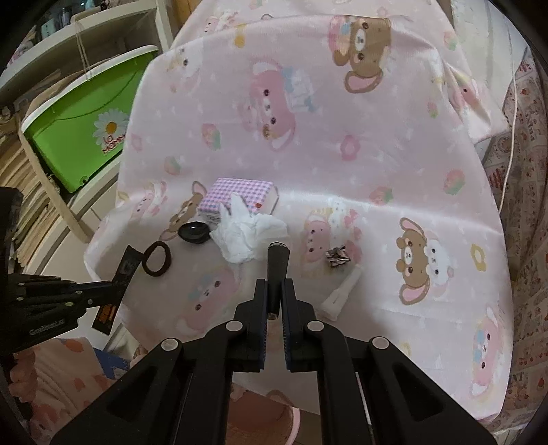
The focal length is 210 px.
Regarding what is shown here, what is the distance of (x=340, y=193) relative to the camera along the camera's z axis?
0.721 feet

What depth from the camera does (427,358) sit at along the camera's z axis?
0.106 meters

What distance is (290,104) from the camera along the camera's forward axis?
0.548 feet

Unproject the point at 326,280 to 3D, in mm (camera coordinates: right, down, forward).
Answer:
(44, 42, 170)

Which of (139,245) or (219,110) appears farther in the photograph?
(139,245)

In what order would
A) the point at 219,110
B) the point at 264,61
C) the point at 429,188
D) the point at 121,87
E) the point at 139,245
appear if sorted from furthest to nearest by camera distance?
the point at 121,87 > the point at 139,245 > the point at 219,110 > the point at 429,188 > the point at 264,61

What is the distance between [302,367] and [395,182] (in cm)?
18.9

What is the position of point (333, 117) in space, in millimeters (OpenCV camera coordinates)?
(53, -101, 163)

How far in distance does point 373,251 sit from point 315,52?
0.183 meters

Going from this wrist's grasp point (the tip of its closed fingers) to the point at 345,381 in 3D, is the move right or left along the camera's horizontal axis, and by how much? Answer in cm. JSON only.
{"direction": "right", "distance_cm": 1.9}

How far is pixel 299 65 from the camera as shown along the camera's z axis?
0.447 ft

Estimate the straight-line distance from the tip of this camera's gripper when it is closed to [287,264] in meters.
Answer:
0.017

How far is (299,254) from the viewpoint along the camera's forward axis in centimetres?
19.0

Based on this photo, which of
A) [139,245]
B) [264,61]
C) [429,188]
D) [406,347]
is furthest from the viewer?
[139,245]

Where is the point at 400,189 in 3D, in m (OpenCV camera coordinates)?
(0.129, -0.042, 0.185)

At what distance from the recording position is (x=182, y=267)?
199 mm

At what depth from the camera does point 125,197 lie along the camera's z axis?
0.305m

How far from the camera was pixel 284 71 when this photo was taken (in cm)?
14.4

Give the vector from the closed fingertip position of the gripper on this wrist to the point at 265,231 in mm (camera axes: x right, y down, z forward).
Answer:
(-8, -36, 56)

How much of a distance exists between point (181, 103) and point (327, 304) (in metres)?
0.252

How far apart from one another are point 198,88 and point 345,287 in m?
0.238

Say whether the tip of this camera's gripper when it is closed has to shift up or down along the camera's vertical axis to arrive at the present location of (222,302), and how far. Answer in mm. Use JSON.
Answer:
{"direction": "down", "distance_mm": 25}

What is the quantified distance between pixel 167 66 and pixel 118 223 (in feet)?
0.792

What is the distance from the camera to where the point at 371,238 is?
0.189m

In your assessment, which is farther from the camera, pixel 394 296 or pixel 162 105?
pixel 162 105

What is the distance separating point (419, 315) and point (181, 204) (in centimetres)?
29.9

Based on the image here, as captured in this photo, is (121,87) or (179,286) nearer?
(179,286)
